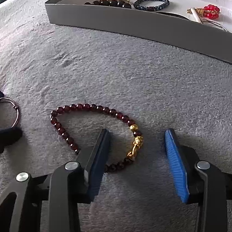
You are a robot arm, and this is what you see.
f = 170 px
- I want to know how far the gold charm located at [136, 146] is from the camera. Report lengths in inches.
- The depth is 4.4 in.
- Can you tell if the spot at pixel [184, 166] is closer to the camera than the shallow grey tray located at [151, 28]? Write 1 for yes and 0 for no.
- 1
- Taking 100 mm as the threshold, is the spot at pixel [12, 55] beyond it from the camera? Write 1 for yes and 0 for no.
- 1
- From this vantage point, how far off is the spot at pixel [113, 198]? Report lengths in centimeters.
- Approximately 9.8 cm.
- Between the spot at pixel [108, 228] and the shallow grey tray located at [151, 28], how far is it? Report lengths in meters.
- About 0.184 m.
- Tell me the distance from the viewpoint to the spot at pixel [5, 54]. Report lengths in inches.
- 7.7 in.
